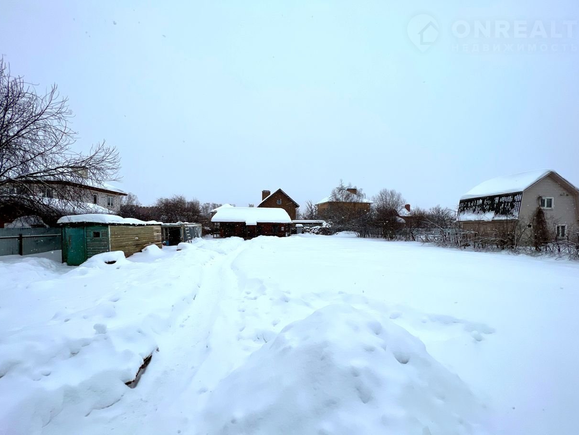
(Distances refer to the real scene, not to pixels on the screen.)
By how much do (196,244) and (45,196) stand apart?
966 centimetres

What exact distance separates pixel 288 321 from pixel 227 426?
2539 mm

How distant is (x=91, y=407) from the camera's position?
296 centimetres

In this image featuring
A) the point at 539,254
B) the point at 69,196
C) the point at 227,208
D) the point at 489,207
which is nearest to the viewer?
the point at 69,196

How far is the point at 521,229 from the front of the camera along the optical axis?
1677 centimetres

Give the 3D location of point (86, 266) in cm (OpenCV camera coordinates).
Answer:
(-773, 188, 937)

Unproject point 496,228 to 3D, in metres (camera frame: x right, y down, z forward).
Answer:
(15.15, 0.82, 17.94)

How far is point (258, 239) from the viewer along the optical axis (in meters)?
24.3

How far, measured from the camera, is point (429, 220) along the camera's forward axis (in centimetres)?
2682

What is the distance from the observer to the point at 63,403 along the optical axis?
2907 millimetres

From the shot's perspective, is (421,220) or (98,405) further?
(421,220)

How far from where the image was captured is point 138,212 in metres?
41.3

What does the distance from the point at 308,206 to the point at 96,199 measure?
39.9m

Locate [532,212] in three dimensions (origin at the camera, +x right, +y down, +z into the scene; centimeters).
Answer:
(1903, -39, 1919)

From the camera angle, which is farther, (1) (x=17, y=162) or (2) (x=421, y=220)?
(2) (x=421, y=220)

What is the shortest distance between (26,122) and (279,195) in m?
34.4

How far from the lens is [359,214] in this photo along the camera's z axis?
36897 millimetres

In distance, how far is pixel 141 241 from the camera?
1425 cm

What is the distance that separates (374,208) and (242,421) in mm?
33576

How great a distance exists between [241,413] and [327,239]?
2704cm

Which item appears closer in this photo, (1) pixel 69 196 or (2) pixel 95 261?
(2) pixel 95 261

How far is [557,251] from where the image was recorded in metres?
13.6

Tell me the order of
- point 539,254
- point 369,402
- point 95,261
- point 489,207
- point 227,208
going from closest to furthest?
point 369,402
point 95,261
point 539,254
point 489,207
point 227,208
